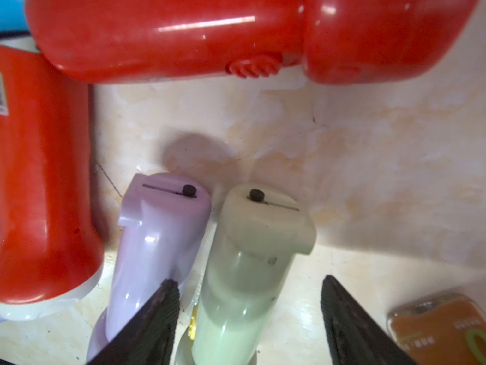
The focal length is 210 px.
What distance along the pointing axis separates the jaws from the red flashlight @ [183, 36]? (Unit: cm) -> 0.7 centimetres
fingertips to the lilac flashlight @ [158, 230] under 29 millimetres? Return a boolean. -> False
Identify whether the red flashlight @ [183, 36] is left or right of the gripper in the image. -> Left
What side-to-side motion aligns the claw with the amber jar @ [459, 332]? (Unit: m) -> 0.092 metres right
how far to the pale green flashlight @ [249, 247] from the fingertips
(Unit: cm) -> 2.8 centimetres
